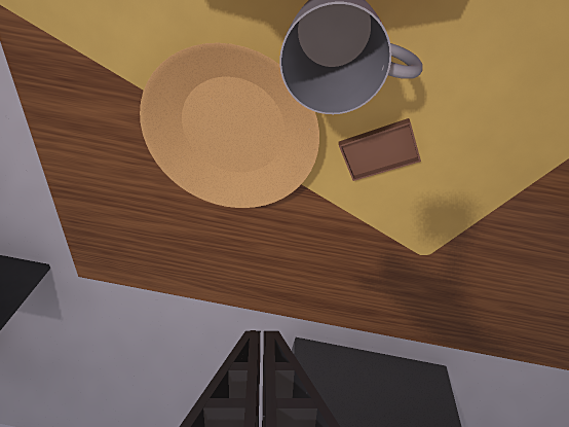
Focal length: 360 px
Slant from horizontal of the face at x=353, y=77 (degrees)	87 deg
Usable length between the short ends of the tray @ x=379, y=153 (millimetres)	75 millimeters
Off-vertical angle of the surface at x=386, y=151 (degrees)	90 deg
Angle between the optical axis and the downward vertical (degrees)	41 deg
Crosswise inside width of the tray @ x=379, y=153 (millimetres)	48 millimeters
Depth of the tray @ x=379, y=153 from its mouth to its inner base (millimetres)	8 millimeters
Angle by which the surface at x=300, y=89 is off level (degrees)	89 deg
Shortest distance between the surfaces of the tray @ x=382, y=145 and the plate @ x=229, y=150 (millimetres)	28 millimeters
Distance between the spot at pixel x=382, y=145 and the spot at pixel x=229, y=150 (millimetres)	181 millimeters
